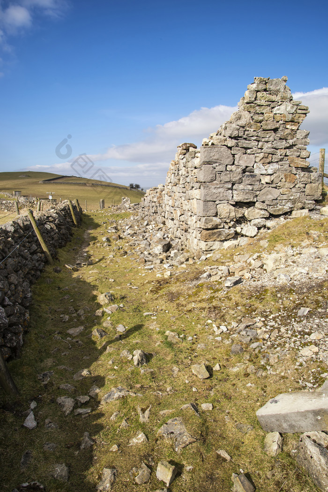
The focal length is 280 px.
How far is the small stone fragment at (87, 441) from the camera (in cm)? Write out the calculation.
Opposite edges: (86, 431), (86, 448)
Physical size ~ 20.5 cm
Size in pixels = 448 - 431 = 17 px
Distance = focal length * physical size / size in pixels = 280 * 20.5 / 17 = 337.6 cm
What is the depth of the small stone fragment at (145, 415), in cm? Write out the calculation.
Opposite edges: (150, 404), (140, 422)
Physical size ~ 28.4 cm
Size in pixels = sqrt((150 - 140)**2 + (422 - 404)**2) = 21 px
Distance = focal length * physical size / size in pixels = 280 * 28.4 / 21 = 378.7 cm
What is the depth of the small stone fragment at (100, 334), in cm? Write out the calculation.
Opposite edges: (95, 328), (106, 335)
Physical size ~ 28.3 cm
Size in pixels = sqrt((106 - 95)**2 + (335 - 328)**2) = 13 px
Distance = focal length * physical size / size in pixels = 280 * 28.3 / 13 = 609.5 cm
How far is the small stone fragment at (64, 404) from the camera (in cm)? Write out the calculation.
Opposite edges: (58, 397), (69, 413)
Physical size ~ 29.8 cm
Size in pixels = sqrt((69 - 58)**2 + (413 - 397)**2) = 19 px
Distance = focal length * physical size / size in pixels = 280 * 29.8 / 19 = 439.2 cm
